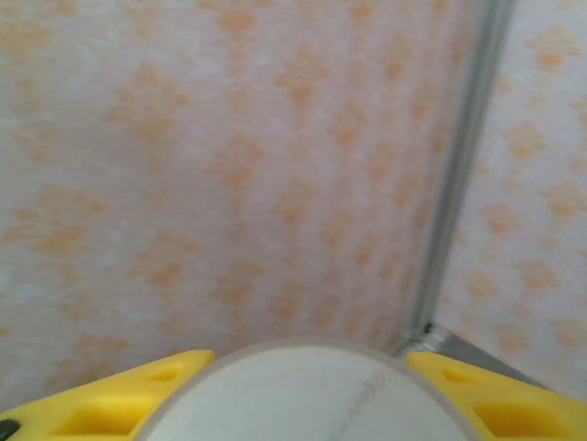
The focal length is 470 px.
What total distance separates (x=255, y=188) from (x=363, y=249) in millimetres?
240

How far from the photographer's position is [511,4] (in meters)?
0.563

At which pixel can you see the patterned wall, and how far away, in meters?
(228, 128), 0.354 meters

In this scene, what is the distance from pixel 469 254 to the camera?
73.6cm

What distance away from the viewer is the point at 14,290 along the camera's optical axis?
287 millimetres

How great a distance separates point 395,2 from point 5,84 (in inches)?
13.69

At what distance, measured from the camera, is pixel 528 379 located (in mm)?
724

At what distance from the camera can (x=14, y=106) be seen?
244 mm

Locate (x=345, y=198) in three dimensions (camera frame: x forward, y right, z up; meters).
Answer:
(0.519, 0.058, 0.025)

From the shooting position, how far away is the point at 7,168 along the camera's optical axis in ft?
0.837

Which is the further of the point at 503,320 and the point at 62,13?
the point at 503,320

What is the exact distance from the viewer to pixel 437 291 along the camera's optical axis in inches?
31.39

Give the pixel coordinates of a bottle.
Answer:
[310,426]

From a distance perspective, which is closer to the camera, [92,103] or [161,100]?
[92,103]

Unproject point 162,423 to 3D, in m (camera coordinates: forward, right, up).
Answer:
(0.065, -0.018, -0.028)

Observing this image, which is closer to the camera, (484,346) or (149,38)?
(149,38)

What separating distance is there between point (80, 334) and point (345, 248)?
0.318m

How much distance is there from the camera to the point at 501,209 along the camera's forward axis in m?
0.672

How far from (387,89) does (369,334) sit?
0.400 metres
